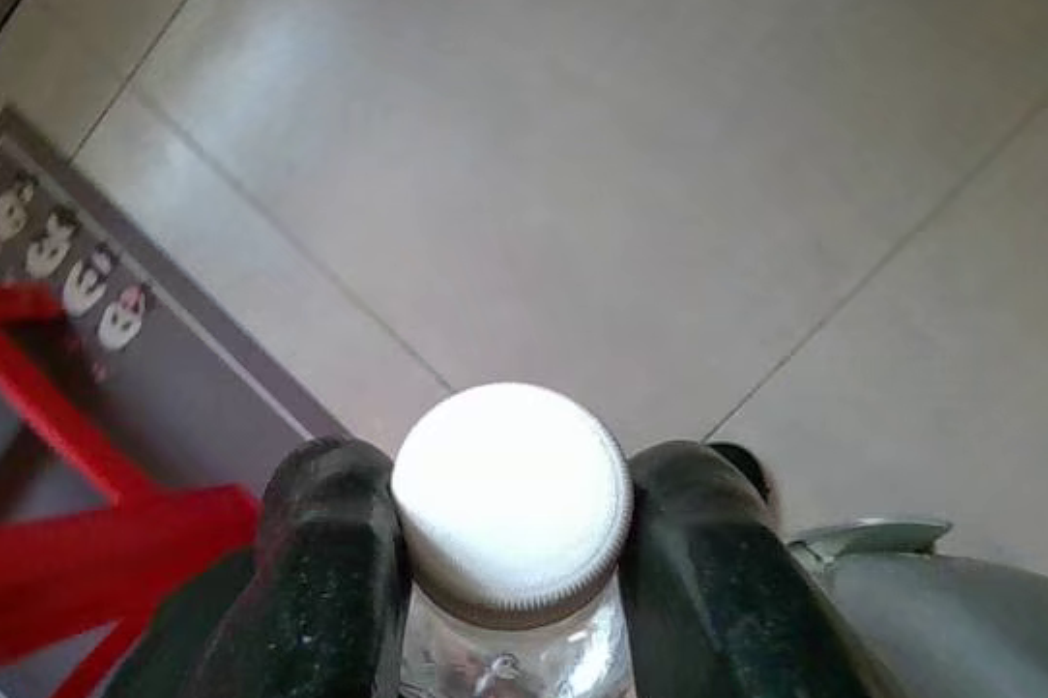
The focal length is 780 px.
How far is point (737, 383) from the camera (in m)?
0.61
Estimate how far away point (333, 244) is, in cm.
68.2
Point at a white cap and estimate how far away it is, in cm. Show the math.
Location: (509, 478)
Edge pixels: (484, 387), (547, 620)
Size in the image = sqrt((547 - 484)**2 + (620 - 387)**2) = 241 px
Physical size ~ 2.9 cm
Distance = focal length * physical size / size in the image = 780 * 2.9 / 241 = 9.4 cm
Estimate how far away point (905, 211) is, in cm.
58.1
